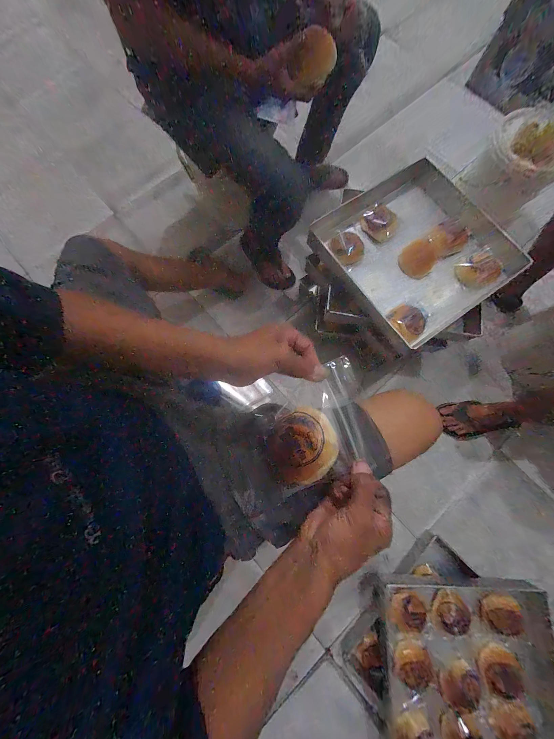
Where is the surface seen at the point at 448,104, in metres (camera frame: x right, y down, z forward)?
(0.774, -1.192, 1.200)

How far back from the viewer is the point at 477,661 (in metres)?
0.63

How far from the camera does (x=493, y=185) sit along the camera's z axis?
2.992 feet

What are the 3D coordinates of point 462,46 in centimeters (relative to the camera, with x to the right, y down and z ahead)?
(75.7, -131.9, 108.7)

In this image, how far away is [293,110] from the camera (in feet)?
2.15

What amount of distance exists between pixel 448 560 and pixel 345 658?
36.8 cm

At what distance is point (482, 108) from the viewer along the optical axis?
47.62 inches

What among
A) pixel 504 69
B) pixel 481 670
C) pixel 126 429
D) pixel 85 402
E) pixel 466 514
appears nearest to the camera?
pixel 85 402

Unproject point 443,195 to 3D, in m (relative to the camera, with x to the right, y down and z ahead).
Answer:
(0.450, -0.470, 0.718)

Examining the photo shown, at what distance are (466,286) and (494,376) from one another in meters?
0.33

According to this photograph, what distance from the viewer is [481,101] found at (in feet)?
3.94

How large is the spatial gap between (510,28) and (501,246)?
1.11 m

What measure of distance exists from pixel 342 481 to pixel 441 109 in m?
1.72

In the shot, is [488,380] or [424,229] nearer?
[424,229]

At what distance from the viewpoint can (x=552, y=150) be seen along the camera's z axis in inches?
31.13

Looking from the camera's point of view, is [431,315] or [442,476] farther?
[442,476]

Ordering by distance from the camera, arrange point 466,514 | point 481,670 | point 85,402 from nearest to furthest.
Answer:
point 85,402 < point 481,670 < point 466,514

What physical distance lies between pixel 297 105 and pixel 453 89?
106.7 centimetres

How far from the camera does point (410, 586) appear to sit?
69.6cm

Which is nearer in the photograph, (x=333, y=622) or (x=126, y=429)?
(x=126, y=429)

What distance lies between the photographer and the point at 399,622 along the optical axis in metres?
0.66

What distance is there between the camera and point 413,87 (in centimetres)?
116.6

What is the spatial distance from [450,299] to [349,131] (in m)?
0.94
